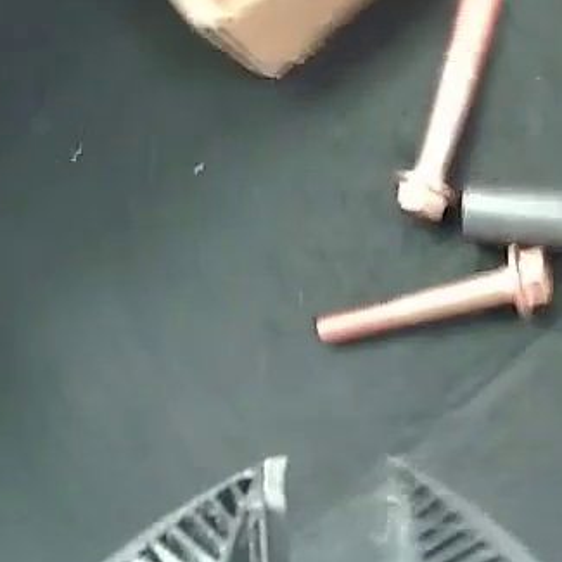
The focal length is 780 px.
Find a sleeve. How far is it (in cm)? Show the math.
Location: (519, 217)
Edges: (520, 245), (524, 189)
Size in pixels = sqrt((524 - 520)^2 + (245 - 189)^2) = 56 px
Real size: about 1.5 cm
Distance from the camera = focal length * real size / size in pixels = 780 * 1.5 / 56 = 20.9 cm
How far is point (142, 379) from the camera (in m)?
0.28
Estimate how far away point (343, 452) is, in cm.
25.2
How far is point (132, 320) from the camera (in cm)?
27.6
